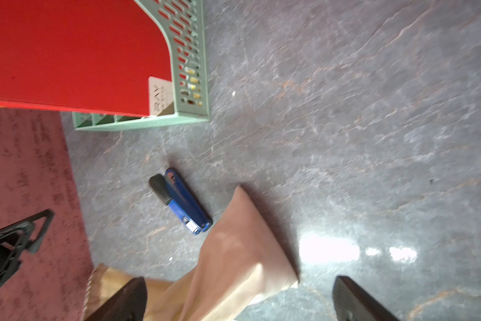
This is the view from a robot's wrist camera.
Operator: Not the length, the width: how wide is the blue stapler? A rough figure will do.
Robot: 5cm
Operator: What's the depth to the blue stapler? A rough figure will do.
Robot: 42cm
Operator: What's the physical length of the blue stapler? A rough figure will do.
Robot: 14cm
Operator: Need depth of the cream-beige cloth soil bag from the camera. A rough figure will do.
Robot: 26cm
